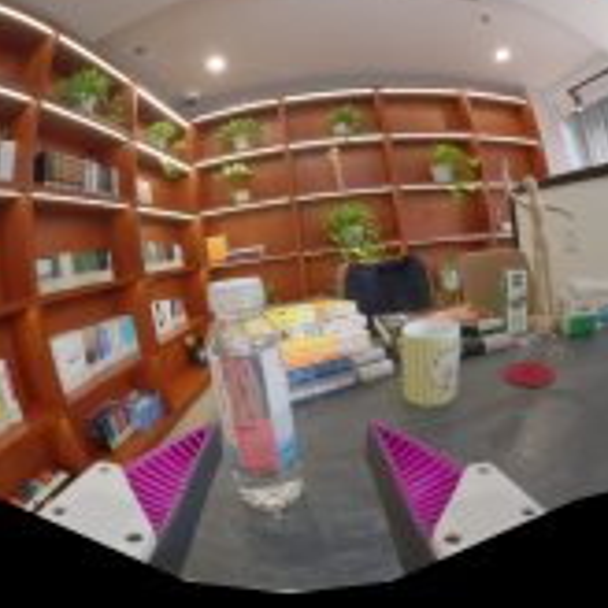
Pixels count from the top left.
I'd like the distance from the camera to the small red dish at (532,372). 39 centimetres
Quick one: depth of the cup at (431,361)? 36 centimetres
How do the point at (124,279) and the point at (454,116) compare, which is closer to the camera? the point at (124,279)
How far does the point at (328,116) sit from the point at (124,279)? 203 centimetres
